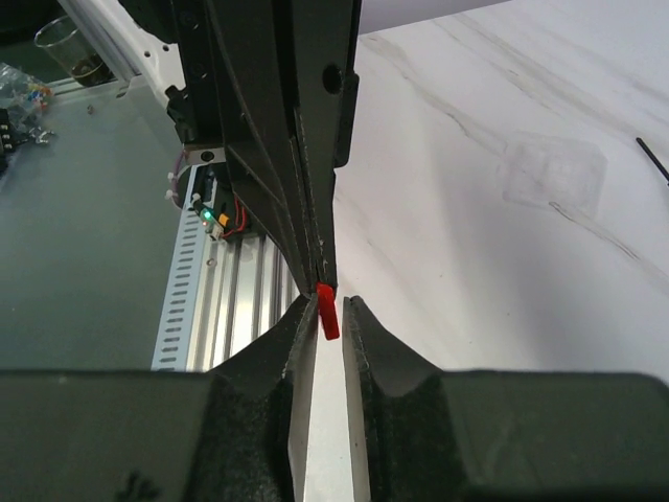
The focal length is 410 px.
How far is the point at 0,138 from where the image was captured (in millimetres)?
679

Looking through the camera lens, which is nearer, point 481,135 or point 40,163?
point 481,135

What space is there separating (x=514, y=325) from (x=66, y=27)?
867mm

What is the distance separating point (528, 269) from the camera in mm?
392

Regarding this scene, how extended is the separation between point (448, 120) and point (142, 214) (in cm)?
42.4

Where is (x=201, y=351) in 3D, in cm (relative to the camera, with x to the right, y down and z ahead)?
(-14.1, 10.2, 42.4)

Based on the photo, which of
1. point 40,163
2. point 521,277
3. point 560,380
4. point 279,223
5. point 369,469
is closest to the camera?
point 560,380

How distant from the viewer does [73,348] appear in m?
0.467

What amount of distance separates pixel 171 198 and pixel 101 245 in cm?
11.2

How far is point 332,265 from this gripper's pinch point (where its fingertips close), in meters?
0.016

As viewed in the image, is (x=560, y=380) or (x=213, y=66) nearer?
(x=560, y=380)

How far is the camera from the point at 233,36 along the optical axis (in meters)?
0.134

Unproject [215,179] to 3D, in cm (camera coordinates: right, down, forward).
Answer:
(-16.1, -9.8, 54.1)

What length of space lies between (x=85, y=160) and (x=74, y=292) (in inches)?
10.22

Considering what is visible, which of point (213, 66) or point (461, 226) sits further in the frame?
point (461, 226)

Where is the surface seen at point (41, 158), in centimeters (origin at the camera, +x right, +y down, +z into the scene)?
(-50.5, -16.2, 69.3)

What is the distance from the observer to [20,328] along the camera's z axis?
19.72 inches

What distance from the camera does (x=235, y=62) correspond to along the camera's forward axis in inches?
5.38

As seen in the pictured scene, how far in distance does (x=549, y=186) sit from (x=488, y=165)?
2.70 inches

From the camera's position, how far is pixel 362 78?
0.600 m

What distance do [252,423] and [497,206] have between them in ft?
1.422

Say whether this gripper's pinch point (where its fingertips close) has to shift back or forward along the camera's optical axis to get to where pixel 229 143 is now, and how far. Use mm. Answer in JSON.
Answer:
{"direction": "forward", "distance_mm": 29}

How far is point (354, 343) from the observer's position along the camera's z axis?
9.7 centimetres

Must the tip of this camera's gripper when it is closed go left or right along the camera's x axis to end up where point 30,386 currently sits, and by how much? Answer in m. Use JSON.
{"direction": "left", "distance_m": 0.019}

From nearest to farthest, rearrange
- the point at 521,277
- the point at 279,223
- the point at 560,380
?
the point at 560,380, the point at 279,223, the point at 521,277

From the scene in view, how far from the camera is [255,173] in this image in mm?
169

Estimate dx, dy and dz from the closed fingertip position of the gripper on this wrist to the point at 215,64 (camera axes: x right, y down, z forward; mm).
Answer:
(-40, -88, 3)
